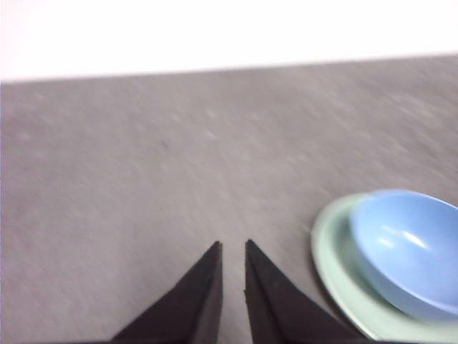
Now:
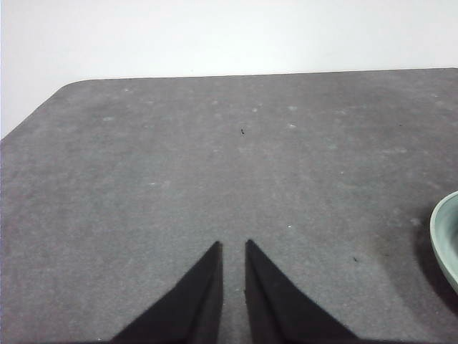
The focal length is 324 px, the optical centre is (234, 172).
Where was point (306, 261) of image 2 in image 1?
hidden
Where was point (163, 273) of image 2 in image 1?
[101, 308]
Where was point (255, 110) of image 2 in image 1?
[176, 117]
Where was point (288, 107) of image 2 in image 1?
[207, 114]
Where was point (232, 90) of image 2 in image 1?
[152, 93]
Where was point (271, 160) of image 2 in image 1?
[193, 176]
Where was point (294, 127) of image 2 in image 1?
[213, 137]
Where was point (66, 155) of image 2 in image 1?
out of view
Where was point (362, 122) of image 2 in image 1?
[272, 128]
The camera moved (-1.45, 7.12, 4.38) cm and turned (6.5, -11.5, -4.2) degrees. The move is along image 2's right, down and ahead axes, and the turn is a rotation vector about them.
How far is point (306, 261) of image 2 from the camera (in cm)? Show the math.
In image 1: hidden, so can't triangulate
Depth by eye: about 26.7 cm
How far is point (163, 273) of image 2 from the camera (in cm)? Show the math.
In image 1: (101, 308)
Lens distortion: small
With the camera's turn undone = (101, 308) rotated by (-6.5, 11.5, 4.2) degrees = (157, 335)
Disparity in y = 335 - 273 = 62 px
Pixels from centre = 335 - 172 = 163 px
Depth = (focal length * move down - pixels from centre * move ahead) / disparity = (324 * 7.12 - 163 * 4.38) / 62 = (2306.88 - 713.94) / 62 = 1592.94 / 62 = 25.7 cm
